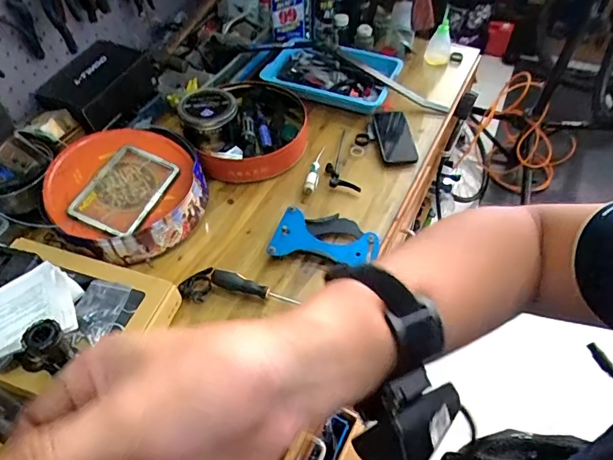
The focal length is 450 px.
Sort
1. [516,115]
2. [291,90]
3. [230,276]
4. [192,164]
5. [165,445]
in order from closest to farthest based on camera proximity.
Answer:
[165,445]
[230,276]
[192,164]
[291,90]
[516,115]

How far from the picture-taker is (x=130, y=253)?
0.791 metres

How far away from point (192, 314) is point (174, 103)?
552 mm

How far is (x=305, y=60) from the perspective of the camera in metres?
1.173

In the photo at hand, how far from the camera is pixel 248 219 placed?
2.968 ft

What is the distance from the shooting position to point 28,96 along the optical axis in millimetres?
929

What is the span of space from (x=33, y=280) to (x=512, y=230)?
2.126 feet

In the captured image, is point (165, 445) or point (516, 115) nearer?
point (165, 445)

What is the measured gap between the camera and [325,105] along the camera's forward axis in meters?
1.117

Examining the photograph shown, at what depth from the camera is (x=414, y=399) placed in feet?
0.790

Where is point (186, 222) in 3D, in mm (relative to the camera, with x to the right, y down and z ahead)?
(-225, -14, 843)

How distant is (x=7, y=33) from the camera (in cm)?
83.7

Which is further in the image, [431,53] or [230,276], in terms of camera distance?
[431,53]

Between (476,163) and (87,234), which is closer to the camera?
(87,234)

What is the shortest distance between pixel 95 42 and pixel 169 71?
6.33 inches

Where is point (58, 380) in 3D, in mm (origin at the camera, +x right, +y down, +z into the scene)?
(-110, 67, 200)

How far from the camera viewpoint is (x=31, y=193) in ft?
2.892

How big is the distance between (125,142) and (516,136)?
2178mm

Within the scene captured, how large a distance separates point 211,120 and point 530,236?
73.6 centimetres

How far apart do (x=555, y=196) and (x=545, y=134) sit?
0.538 meters

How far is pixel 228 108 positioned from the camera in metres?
0.938

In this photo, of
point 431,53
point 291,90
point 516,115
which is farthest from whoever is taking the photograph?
point 516,115

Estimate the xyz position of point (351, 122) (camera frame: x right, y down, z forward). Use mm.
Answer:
(108, -258, 1084)
